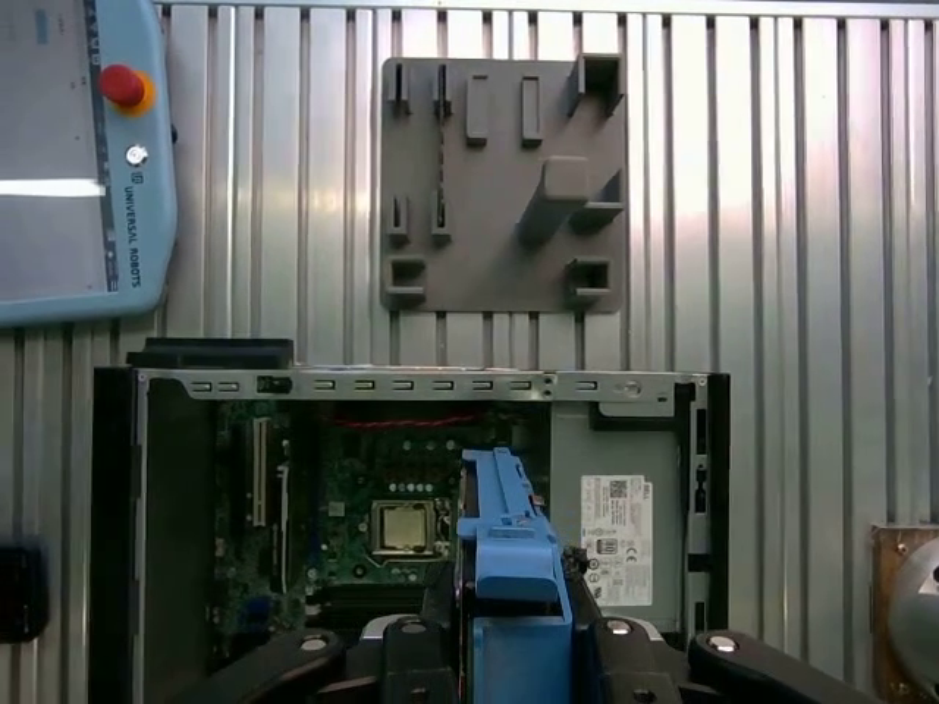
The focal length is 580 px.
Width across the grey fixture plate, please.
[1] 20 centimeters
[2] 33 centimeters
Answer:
[1]
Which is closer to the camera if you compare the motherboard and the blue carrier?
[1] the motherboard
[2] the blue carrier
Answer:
[2]
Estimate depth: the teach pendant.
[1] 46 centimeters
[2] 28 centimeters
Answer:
[1]
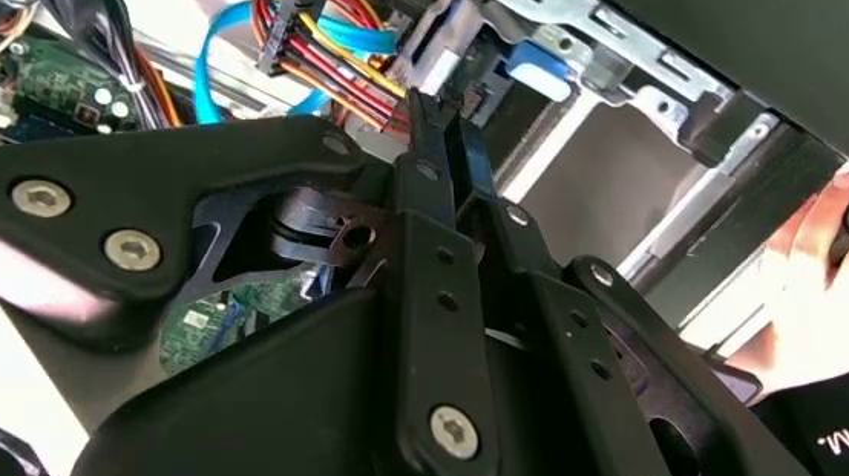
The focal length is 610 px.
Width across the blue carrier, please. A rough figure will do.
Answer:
1 centimeter.
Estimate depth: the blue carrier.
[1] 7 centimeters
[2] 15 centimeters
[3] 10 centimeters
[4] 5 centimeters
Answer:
[2]
